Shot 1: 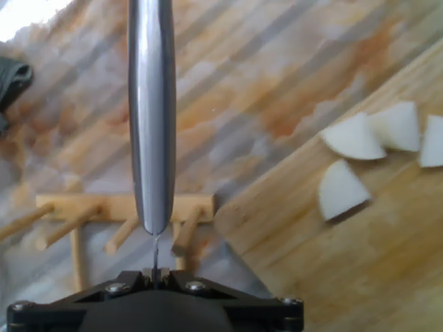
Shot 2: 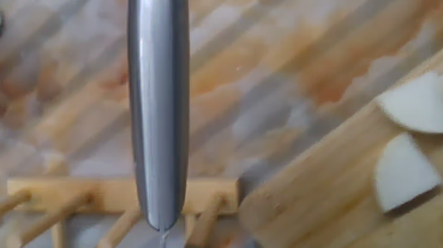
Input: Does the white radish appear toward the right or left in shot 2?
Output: right
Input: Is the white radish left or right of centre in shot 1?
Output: right
